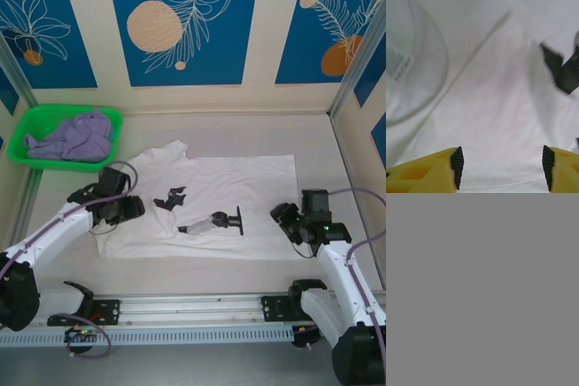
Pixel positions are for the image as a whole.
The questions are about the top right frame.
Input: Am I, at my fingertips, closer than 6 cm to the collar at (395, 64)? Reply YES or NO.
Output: NO.
